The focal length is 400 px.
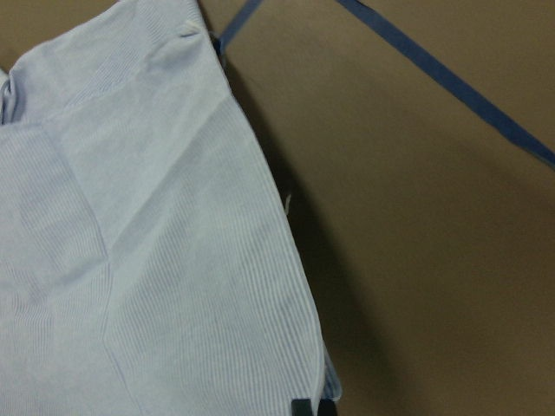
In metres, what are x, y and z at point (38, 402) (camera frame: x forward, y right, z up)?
(0.317, -0.191, -0.156)

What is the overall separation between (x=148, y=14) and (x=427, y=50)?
0.682 ft

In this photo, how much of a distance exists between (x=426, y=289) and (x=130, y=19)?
0.29 m

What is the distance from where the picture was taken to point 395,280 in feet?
0.81

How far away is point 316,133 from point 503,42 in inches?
4.65

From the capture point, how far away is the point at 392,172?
24.7 cm

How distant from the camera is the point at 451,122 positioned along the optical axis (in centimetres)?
23.5

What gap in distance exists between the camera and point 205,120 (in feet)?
0.90

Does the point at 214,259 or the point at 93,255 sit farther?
the point at 93,255

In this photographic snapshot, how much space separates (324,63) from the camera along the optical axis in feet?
0.86

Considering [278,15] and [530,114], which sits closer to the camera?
[530,114]

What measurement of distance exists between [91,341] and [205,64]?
219 millimetres

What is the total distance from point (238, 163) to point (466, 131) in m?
0.14

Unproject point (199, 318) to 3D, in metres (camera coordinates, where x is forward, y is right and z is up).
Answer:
(0.253, -0.050, -0.071)

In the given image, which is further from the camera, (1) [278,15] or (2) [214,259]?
(1) [278,15]

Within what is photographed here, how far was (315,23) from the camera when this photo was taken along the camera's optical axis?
266 mm

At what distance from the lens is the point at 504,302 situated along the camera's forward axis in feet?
0.73

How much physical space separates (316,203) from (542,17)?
16.4cm

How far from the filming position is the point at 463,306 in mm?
232

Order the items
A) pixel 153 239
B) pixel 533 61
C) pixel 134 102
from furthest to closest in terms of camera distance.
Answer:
1. pixel 134 102
2. pixel 153 239
3. pixel 533 61

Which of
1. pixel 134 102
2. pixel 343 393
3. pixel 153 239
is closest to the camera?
pixel 343 393

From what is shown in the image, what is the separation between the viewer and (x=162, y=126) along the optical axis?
293 millimetres

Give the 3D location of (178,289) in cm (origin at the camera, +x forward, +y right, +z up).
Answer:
(26.5, -6.6, -5.4)
